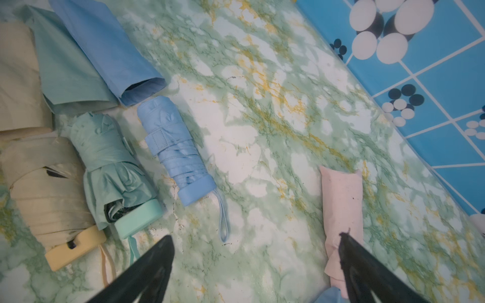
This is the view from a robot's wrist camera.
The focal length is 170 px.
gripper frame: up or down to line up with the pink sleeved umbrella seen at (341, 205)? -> down
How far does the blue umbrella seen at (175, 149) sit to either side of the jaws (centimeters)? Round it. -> 11 centimeters left
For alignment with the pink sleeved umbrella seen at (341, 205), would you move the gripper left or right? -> right
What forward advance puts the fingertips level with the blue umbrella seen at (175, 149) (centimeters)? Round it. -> approximately 16 centimeters
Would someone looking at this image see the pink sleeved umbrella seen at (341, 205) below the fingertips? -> no
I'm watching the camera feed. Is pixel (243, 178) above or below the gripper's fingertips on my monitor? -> above
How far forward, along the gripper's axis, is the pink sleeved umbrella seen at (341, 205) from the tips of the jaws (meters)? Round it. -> approximately 0.15 meters
